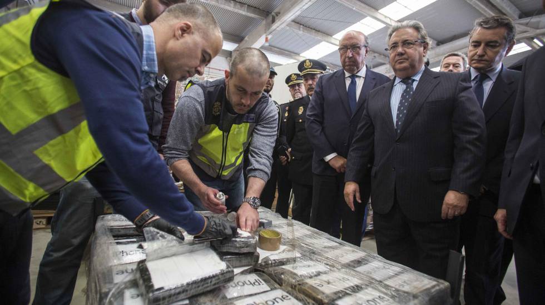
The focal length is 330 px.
* **the black trousers at column 415, row 240_width:** 34.5 cm.
* **distance between the black glove at column 163, row 228 and the black trousers at column 415, row 240:** 101.7 cm.
